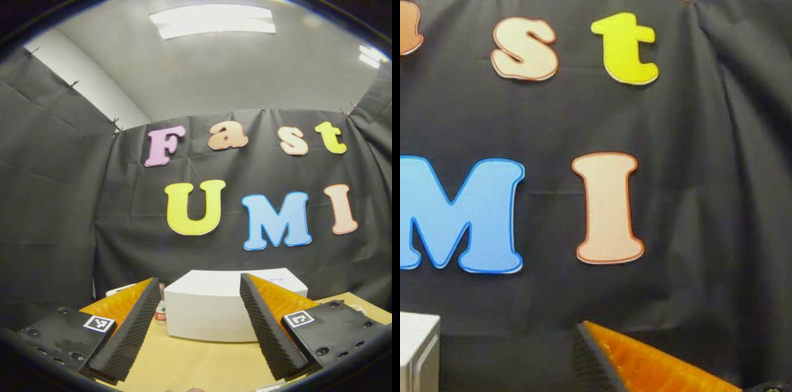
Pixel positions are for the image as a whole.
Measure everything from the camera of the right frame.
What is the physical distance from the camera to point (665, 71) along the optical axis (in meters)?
1.046

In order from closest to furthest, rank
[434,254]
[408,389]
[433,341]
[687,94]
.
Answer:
1. [408,389]
2. [433,341]
3. [434,254]
4. [687,94]

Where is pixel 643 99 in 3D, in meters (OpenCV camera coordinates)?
(0.144, -0.295, 1.005)

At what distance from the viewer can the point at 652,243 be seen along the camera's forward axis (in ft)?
2.990

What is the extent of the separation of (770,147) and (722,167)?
0.149m

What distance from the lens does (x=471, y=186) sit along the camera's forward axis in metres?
0.831

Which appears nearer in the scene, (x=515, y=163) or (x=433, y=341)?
(x=433, y=341)

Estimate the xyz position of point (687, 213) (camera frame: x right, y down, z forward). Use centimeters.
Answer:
(23.7, 5.2, 94.7)

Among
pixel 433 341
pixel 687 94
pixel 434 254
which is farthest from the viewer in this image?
pixel 687 94

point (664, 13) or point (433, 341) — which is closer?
point (433, 341)

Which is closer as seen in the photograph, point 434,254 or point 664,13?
point 434,254

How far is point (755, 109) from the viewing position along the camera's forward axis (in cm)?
95.0

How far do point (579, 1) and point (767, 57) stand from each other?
609mm

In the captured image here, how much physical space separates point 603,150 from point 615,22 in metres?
0.487

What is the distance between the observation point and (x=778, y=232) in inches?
32.77

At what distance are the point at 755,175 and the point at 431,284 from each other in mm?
838

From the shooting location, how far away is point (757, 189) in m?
0.894

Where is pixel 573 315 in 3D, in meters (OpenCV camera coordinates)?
(-0.037, 0.313, 0.829)

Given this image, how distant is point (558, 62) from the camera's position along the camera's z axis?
966mm

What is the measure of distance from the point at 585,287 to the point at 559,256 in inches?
4.10

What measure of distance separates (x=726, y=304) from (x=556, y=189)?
0.548 metres

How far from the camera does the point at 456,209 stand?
0.809 metres

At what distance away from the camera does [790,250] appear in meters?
0.799
